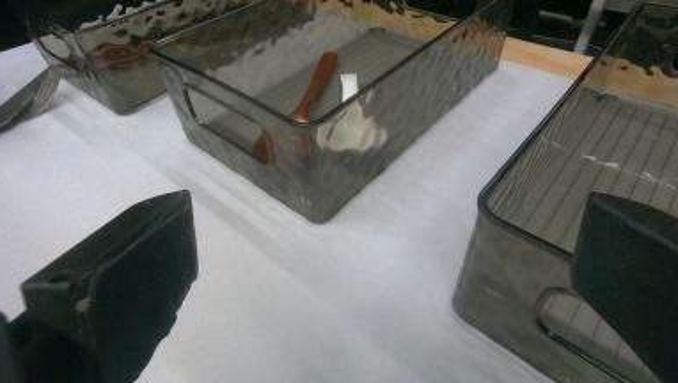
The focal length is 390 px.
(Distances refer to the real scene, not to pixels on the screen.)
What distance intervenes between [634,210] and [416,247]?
154 millimetres

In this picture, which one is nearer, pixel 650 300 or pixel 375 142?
pixel 650 300

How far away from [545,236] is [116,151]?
310mm

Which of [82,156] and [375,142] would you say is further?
[82,156]

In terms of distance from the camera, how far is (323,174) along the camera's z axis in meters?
0.213

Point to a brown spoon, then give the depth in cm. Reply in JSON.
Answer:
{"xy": [315, 82], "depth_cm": 33.4}

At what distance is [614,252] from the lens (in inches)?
2.89

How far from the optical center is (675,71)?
0.282m

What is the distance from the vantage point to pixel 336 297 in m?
0.204

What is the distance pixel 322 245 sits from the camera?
227 millimetres

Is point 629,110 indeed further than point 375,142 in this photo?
Yes

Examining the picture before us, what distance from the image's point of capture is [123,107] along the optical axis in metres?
0.332

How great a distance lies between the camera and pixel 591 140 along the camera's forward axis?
0.908ft

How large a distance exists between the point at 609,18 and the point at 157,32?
1.646 meters

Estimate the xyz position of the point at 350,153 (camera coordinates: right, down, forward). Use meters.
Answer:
(0.007, -0.022, 0.223)

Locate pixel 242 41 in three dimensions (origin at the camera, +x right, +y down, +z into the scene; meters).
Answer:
(-0.078, -0.121, 0.309)

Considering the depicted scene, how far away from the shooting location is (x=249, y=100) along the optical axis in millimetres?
203

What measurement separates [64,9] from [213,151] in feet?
0.882
